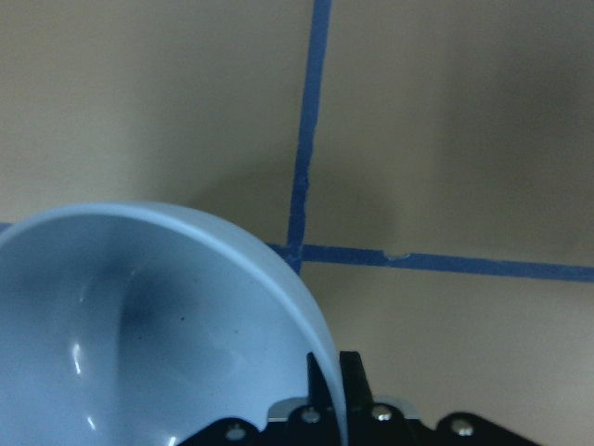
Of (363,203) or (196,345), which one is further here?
(363,203)

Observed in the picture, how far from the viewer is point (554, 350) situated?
0.277 m

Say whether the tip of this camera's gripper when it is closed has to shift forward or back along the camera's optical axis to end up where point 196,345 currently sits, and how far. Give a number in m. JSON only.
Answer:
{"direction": "forward", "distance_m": 0.022}

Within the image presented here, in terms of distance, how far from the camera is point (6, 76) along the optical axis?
0.232 metres

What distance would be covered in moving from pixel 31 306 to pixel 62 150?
118mm

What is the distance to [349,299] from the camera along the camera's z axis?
0.856ft

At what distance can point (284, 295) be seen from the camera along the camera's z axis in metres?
0.134

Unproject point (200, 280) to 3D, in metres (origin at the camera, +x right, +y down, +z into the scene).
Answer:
(-0.041, 0.023, 0.177)

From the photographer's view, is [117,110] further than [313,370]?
Yes

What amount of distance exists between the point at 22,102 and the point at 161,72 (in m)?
0.077

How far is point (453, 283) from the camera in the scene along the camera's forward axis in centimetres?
26.6

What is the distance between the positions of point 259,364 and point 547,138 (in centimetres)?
21.6

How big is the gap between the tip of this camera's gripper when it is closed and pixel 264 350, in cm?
3.2

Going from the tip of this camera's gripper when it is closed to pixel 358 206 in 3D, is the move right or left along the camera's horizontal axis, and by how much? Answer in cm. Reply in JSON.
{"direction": "right", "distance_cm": 2.3}

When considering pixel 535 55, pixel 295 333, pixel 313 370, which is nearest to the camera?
pixel 313 370

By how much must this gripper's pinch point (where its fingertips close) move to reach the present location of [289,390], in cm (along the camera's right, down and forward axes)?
(-1.7, 0.8, 1.0)

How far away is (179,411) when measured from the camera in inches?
7.01

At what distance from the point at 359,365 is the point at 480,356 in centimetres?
16.3

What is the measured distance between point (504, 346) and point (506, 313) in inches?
0.84

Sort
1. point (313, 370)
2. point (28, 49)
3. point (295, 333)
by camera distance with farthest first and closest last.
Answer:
point (28, 49) > point (295, 333) > point (313, 370)

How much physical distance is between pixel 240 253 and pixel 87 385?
8.7 centimetres

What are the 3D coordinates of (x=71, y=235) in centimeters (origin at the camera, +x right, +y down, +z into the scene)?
(-7.9, 0.4, 14.9)

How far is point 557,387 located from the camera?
281 millimetres

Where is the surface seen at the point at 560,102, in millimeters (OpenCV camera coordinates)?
(157, -73, 258)

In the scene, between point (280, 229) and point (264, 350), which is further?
point (280, 229)

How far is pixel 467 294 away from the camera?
268 millimetres

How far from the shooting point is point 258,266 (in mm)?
142
